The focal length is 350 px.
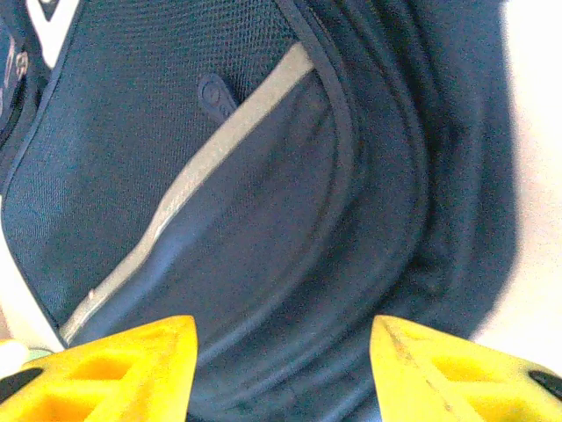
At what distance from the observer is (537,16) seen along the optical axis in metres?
0.150

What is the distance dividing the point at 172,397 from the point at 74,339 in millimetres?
197

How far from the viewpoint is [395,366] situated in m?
0.076

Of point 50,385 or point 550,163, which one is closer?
point 50,385

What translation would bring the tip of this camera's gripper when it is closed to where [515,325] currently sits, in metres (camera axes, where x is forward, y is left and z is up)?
(0.084, -0.122, -0.026)

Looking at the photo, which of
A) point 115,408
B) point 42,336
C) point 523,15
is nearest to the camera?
point 115,408

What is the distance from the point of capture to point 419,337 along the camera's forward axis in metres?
0.079

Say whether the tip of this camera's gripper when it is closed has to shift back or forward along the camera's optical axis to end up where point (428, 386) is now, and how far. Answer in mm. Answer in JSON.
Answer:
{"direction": "back", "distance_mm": 33}

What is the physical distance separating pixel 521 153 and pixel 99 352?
0.613 feet

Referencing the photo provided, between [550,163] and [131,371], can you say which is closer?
[131,371]

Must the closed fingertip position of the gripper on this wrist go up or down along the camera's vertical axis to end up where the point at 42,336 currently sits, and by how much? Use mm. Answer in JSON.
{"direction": "down", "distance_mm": 156}

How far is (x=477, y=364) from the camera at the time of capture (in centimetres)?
7.0

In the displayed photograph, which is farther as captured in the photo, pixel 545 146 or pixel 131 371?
pixel 545 146

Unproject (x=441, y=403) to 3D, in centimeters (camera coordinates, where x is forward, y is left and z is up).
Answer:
(5.6, -2.7, -3.2)

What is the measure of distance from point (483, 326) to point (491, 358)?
0.461 feet

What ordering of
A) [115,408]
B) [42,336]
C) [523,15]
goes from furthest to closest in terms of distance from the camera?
[42,336] > [523,15] > [115,408]

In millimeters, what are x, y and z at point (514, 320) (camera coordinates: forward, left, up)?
(177, -123, -58)

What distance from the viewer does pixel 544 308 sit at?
0.555 ft

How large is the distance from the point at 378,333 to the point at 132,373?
59 mm

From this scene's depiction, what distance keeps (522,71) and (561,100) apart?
0.069 feet

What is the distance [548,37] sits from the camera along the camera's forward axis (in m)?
0.150

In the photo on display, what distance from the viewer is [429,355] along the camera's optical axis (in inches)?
2.75

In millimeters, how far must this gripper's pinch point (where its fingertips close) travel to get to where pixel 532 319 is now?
152

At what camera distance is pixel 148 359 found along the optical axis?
68 millimetres

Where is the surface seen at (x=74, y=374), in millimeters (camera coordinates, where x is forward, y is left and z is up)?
(65, 39, -31)

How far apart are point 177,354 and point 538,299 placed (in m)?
0.178

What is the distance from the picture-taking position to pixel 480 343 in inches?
7.38
